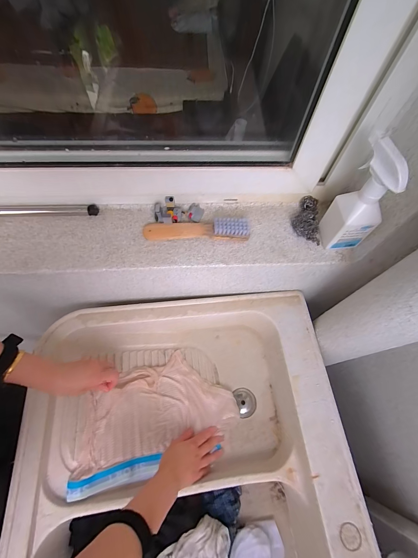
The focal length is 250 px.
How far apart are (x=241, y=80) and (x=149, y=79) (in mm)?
483

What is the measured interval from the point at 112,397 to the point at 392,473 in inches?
23.63

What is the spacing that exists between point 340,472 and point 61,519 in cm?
49.0

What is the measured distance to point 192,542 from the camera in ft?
1.578

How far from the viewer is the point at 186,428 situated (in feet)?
1.793

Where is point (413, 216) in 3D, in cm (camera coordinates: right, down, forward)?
(30.1, -9.1, 36.9)

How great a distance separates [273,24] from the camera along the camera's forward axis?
1090mm

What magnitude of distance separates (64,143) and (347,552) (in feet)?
2.702

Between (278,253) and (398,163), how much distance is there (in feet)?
0.734

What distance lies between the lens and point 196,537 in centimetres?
48.6

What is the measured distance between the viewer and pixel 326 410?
0.497 m

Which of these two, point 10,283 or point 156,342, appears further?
point 156,342

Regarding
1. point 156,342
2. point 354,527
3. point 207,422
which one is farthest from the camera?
point 156,342

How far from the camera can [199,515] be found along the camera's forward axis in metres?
0.521

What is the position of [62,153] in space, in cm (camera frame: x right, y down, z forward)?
(-25.0, -21.4, 43.0)

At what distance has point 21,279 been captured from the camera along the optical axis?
1.538 ft

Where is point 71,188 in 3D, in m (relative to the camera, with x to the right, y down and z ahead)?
(-0.245, -0.162, 0.450)

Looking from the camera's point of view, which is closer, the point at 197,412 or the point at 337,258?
the point at 337,258

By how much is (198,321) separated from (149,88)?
134.7 cm

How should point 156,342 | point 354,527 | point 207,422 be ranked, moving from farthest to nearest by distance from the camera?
1. point 156,342
2. point 207,422
3. point 354,527

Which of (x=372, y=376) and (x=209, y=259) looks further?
(x=372, y=376)

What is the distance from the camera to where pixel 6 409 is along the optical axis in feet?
1.599

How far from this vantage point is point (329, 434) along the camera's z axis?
1.573 ft
